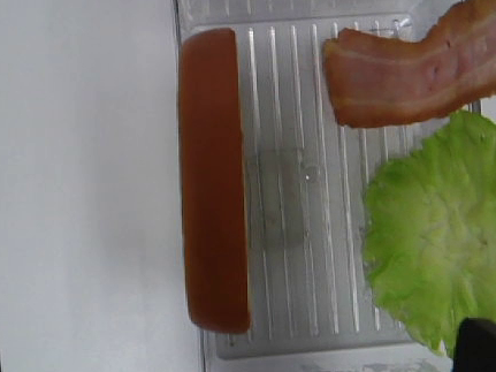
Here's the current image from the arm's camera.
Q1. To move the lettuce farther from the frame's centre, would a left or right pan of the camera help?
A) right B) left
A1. B

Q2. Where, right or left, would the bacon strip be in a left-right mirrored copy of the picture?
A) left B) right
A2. A

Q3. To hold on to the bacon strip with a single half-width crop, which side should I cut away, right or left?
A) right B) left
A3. B

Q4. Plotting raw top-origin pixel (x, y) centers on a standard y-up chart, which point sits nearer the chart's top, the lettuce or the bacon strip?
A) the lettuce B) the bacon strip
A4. A

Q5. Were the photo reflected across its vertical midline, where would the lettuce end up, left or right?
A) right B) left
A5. B

